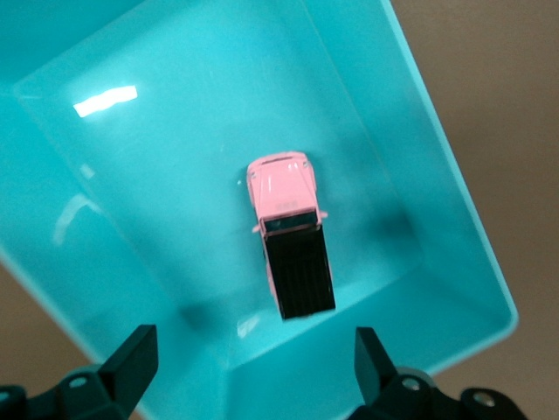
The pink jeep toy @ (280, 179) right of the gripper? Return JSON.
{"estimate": true}

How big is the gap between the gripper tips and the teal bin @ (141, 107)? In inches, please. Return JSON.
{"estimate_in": 7.6}

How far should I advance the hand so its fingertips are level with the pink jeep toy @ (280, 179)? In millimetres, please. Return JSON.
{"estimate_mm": 96}

